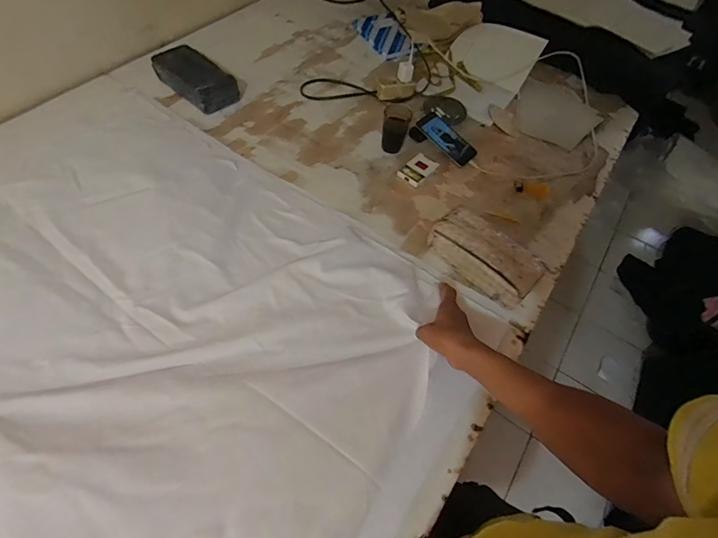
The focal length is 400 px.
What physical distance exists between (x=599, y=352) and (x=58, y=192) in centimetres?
194.0

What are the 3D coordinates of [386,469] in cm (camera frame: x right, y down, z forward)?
(3.9, 28.5, 56.1)

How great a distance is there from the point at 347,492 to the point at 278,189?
592mm

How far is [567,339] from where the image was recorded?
1.69m

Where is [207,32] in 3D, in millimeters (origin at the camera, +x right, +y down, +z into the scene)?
(-459, -719, 1201)

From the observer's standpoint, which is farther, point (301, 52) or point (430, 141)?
point (301, 52)

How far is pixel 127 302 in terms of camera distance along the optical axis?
691 millimetres

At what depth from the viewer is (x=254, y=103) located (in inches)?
39.58

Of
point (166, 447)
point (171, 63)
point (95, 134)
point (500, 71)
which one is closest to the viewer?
point (166, 447)

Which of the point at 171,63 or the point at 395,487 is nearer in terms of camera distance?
the point at 395,487

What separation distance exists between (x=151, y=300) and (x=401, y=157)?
63.7 centimetres

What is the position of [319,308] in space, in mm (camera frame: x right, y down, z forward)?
(-72, 71, 715)

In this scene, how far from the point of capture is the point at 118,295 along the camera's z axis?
69.6cm

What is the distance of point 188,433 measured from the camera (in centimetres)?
54.6

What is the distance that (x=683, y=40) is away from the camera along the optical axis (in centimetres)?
115.8

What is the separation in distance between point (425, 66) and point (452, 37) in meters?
0.14

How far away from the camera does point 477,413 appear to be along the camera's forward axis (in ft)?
2.12

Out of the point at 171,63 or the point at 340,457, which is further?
the point at 171,63

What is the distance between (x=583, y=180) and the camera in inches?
39.36

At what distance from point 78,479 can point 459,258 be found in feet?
2.25

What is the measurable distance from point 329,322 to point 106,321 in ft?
1.24

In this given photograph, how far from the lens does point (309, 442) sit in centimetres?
55.5

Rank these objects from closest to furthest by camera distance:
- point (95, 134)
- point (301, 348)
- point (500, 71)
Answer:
1. point (301, 348)
2. point (95, 134)
3. point (500, 71)
